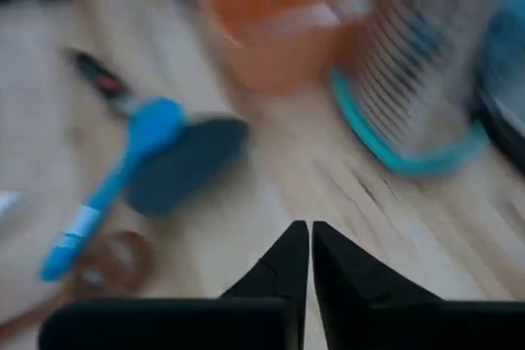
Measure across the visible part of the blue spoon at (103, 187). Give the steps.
Real size ≈ 17.9 cm
Edges: (49, 253), (174, 102)
Apparent size = sqrt((174 - 49)^2 + (253 - 102)^2) = 196 px
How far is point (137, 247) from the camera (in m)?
0.26
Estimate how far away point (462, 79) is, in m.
0.23
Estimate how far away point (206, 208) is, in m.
0.30
